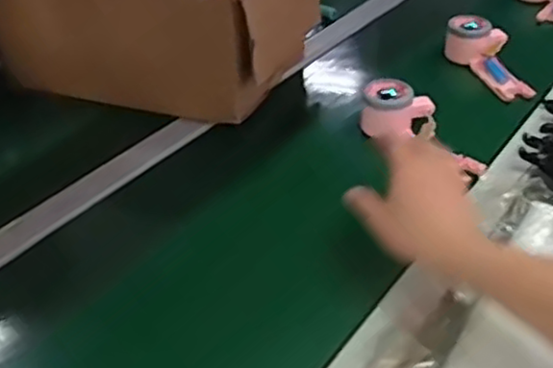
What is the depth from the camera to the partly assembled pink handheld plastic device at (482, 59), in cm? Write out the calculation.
Edge pixels: (447, 26), (536, 93)
True span across the view ~ 14.5 cm
Span in the image = sqrt((536 - 447)**2 + (93 - 26)**2) = 111 px
Focal length ~ 680 px
Distance from the camera = focal length * true span / span in the image = 680 * 14.5 / 111 = 88.8 cm
